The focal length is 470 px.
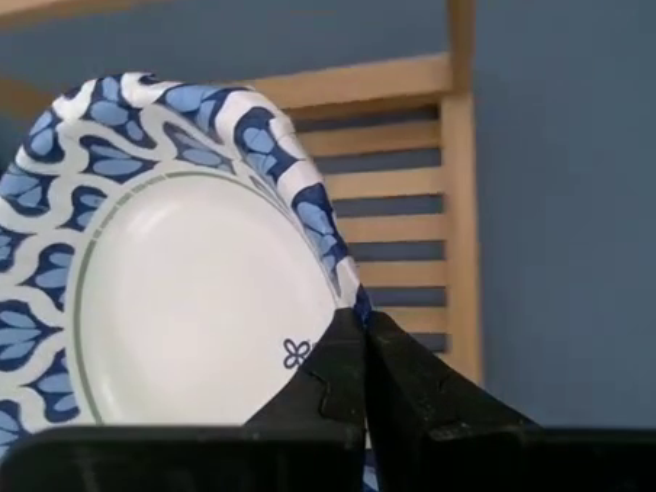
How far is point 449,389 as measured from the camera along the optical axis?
6.8cm

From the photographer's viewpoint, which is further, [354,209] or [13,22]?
[354,209]

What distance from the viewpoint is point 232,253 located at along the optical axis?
0.161 metres

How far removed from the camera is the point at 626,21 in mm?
254

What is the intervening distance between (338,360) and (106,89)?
0.383ft

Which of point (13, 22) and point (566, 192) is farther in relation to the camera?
point (566, 192)

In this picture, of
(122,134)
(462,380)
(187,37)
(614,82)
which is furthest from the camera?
(187,37)

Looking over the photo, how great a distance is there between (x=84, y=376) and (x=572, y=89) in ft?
0.912

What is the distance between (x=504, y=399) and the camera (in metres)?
0.265

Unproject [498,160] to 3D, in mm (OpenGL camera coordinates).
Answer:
(96, 48, -269)

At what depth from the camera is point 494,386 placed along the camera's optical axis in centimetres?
26.7

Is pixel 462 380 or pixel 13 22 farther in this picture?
pixel 13 22

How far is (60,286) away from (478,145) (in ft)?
0.733

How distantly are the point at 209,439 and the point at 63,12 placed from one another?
0.167 meters

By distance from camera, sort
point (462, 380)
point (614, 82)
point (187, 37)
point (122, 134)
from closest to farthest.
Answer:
point (462, 380) < point (122, 134) < point (614, 82) < point (187, 37)

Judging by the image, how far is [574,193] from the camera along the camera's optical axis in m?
0.259

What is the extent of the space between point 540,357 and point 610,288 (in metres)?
0.052

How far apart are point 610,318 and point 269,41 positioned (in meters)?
0.261

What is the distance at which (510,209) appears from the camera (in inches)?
10.50

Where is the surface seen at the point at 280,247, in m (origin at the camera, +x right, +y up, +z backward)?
(-0.016, -0.001, -0.154)

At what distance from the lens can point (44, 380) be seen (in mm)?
172

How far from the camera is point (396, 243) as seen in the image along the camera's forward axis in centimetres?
27.8

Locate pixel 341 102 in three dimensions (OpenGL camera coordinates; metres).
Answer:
(0.007, 0.081, -0.267)
